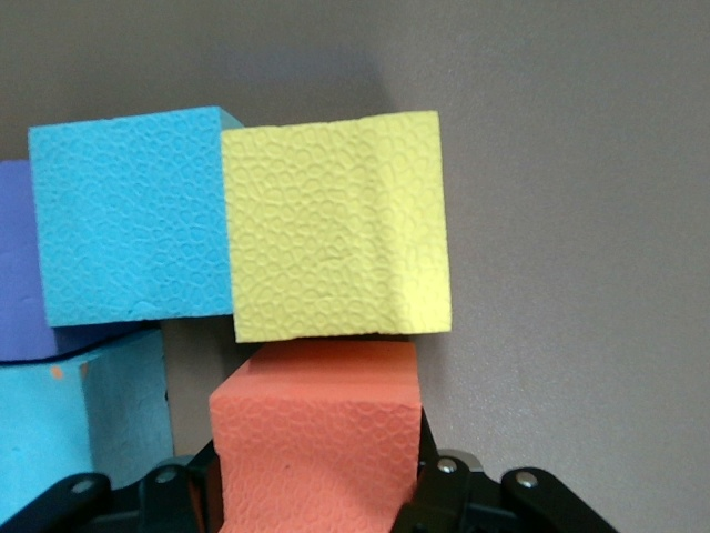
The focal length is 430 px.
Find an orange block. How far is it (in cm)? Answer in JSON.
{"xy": [316, 421], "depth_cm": 11.4}
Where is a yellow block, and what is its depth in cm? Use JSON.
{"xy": [336, 224], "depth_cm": 11.6}
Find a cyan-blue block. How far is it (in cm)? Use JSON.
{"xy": [129, 189], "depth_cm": 11.9}
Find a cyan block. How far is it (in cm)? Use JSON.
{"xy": [90, 411], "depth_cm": 13.1}
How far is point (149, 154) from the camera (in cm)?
11.8
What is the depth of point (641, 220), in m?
0.169
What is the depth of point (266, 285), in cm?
11.8
